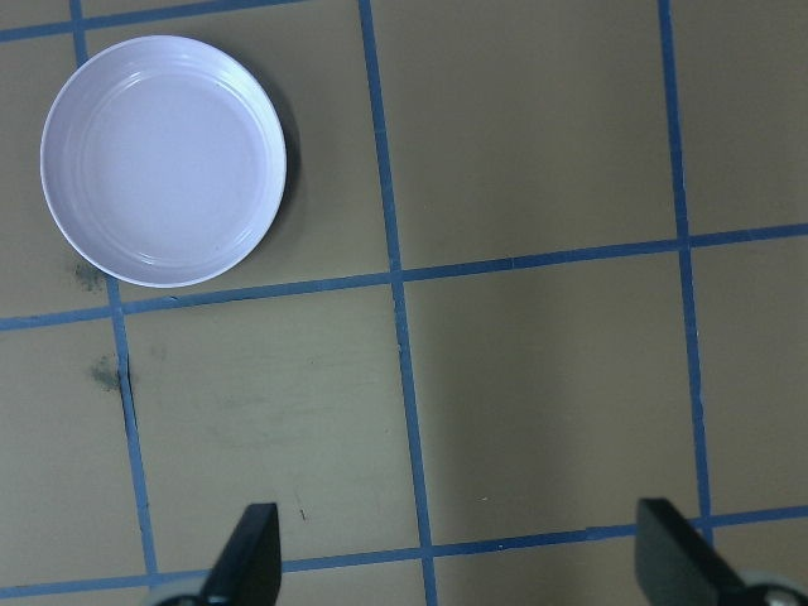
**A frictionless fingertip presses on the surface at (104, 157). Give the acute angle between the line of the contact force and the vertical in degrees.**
6

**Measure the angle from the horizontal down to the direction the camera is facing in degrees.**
86

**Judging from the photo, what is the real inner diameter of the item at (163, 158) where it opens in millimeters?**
187

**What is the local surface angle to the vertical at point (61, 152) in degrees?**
51

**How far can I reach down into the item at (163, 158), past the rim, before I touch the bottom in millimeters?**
21

